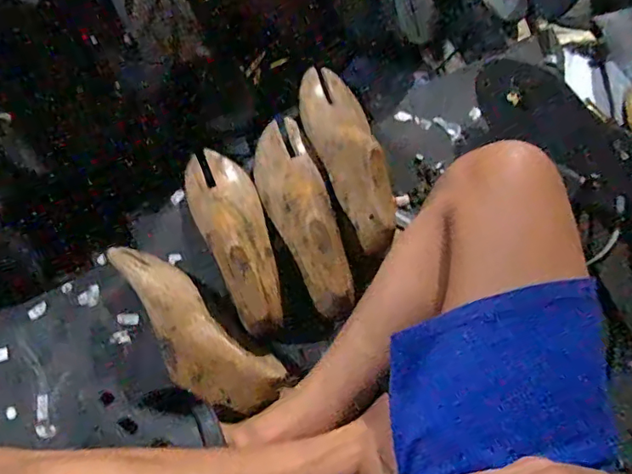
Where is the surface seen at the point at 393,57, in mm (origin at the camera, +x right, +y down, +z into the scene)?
(100, -232, 660)

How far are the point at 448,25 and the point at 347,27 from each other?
13.6 cm

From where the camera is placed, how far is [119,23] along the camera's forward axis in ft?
1.779

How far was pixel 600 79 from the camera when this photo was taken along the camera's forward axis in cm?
67.9

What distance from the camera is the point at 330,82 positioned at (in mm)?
631

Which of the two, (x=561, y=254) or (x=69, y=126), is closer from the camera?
(x=561, y=254)

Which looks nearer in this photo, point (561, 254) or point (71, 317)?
point (561, 254)

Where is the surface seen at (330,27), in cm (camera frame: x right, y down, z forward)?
(1.8, -25.7, 62.7)

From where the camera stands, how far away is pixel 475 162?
1.480 feet

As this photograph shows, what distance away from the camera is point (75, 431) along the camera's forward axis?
54.8 centimetres

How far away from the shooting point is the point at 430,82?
2.181ft

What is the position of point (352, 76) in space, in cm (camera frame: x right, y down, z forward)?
(4.7, -20.4, 65.0)

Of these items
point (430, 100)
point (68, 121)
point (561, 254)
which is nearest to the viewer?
point (561, 254)

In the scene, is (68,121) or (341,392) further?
(68,121)

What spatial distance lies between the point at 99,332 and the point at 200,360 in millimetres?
140

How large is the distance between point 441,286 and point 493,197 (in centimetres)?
9.2

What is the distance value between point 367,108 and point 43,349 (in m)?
0.482

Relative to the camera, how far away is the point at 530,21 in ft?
2.243

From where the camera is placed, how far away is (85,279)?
59.8 centimetres

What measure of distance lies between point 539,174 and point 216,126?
0.363 meters

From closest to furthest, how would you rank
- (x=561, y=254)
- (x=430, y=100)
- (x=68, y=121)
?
(x=561, y=254) < (x=68, y=121) < (x=430, y=100)

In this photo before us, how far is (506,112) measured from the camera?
642 millimetres

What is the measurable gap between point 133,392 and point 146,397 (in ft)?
0.051
